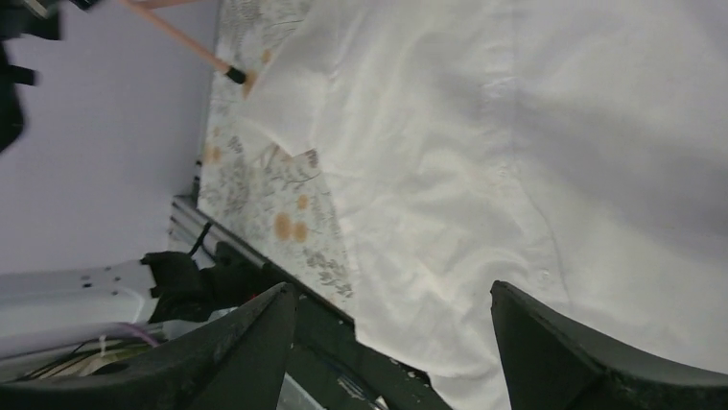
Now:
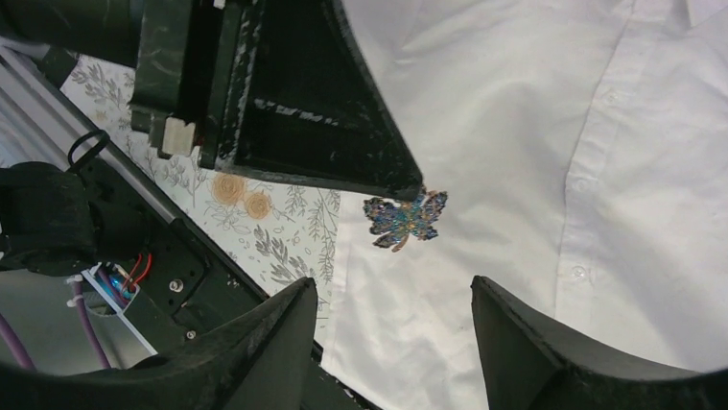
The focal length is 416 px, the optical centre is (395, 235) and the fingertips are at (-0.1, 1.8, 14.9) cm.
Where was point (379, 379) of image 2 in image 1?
[400, 339]
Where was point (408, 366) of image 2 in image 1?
[420, 321]
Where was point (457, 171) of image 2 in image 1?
[404, 136]
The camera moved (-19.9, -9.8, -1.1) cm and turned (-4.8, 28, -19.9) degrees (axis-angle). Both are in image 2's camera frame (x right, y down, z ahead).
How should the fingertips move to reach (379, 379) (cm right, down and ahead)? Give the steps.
Same point in image 1: (400, 339)
Lens distortion: small
Without the rotation = (400, 339) rotated by (4.8, -28, 19.9) degrees = (150, 271)
Disparity in x = 150 - 379 = -229 px
Pixels from centre = 150 - 395 = -245 px
Depth = (focal length * move right - pixels from centre * move ahead) / disparity = (416 * (-19.9) - (-245) * (-1.1)) / (-229) = (-8278.4 - 269.5) / (-229) = -8547.9 / (-229) = 37.3 cm
Right of the camera = (x - centre x) * depth / focal length = (379 - 395) * 37.3 / 416 = -1.4 cm
Down from the camera = (y - centre y) * depth / focal length = (379 - 235) * 37.3 / 416 = 12.9 cm
Offset = (right, down, depth) - fingertips = (-1.4, 12.9, 37.3) - (-0.1, 1.8, 14.9) = (-1.3, 11.1, 22.4) cm
Is that point where the fingertips would close? no
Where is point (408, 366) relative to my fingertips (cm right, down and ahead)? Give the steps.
Same point in image 1: (420, 321)
Lens distortion: small
Without the rotation = (420, 321) rotated by (4.8, -28, 19.9) degrees = (181, 258)
Disparity in x = 181 - 408 = -227 px
Pixels from centre = 181 - 395 = -214 px
Depth = (focal length * move right - pixels from centre * move ahead) / disparity = (416 * (-19.9) - (-214) * (-1.1)) / (-227) = (-8278.4 - 235.4) / (-227) = -8513.8 / (-227) = 37.5 cm
Right of the camera = (x - centre x) * depth / focal length = (408 - 395) * 37.5 / 416 = 1.2 cm
Down from the camera = (y - centre y) * depth / focal length = (366 - 235) * 37.5 / 416 = 11.8 cm
Offset = (right, down, depth) - fingertips = (1.2, 11.8, 37.5) - (-0.1, 1.8, 14.9) = (1.3, 10.0, 22.6) cm
Is that point where the fingertips would close? no
